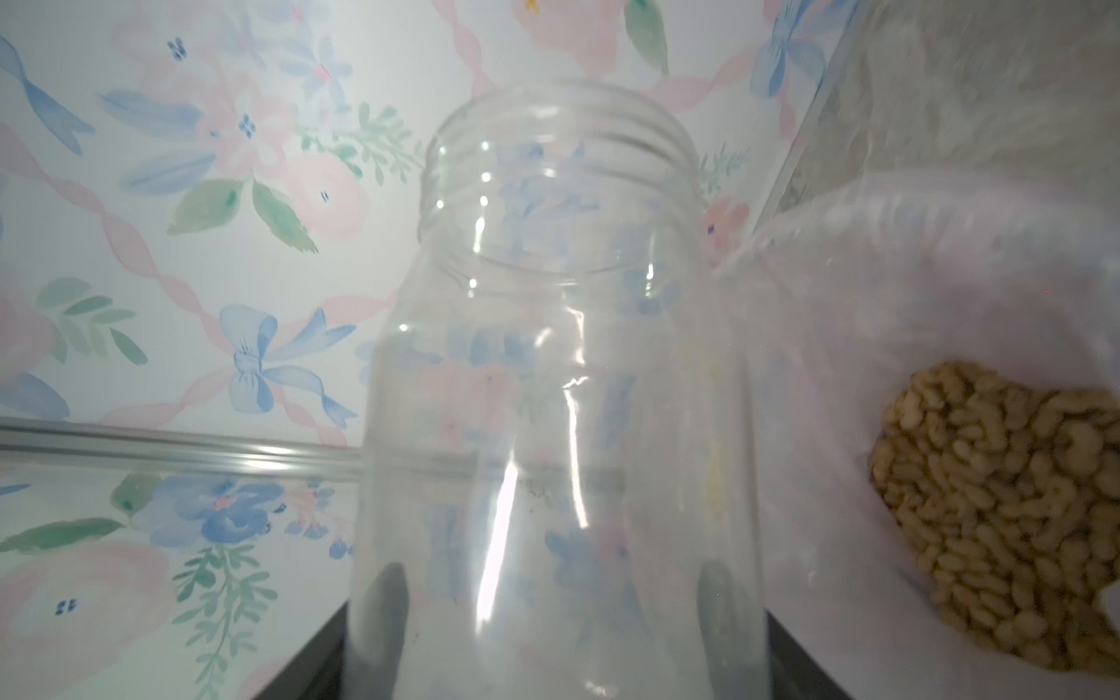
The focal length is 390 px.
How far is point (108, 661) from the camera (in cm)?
32.4
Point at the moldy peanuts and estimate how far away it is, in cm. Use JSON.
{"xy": [1000, 516], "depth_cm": 31.3}
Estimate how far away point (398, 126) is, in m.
0.45
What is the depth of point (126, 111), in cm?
38.6
